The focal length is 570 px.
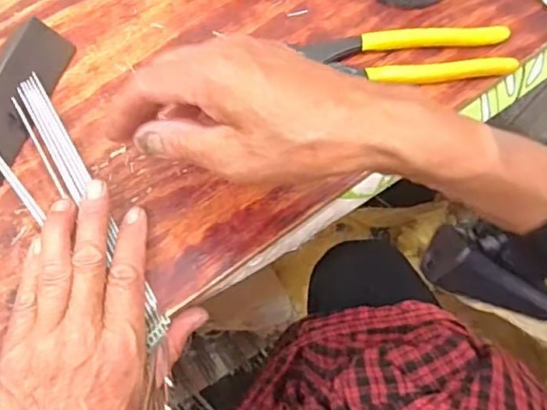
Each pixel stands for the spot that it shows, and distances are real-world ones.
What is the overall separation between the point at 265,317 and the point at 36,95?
692 mm

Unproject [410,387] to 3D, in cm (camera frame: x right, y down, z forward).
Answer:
(10.7, 14.4, 48.6)

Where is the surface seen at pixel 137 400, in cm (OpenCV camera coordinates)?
(-7.7, 10.8, 32.4)

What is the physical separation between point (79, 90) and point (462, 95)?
27.7 cm

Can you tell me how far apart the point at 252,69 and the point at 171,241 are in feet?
0.490

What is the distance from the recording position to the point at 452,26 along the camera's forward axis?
1.433 ft

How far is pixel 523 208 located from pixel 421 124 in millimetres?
61

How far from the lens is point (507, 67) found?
0.417 meters

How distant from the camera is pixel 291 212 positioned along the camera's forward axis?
38.1cm

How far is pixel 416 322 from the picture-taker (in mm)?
534

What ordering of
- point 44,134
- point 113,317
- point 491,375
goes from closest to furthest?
point 113,317, point 44,134, point 491,375

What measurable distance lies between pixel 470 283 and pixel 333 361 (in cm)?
27.7

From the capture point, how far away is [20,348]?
311 mm

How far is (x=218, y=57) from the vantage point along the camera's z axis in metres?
0.261

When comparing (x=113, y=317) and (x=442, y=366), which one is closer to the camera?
(x=113, y=317)

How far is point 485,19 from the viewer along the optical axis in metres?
0.441

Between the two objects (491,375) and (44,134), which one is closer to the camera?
(44,134)

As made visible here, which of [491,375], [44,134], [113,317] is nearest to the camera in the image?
[113,317]

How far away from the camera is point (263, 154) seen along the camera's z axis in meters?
0.262

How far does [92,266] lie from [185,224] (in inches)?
2.72

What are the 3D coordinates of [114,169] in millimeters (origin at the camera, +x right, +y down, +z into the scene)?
(-108, -24, 380)

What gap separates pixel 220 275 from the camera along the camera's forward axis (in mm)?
365
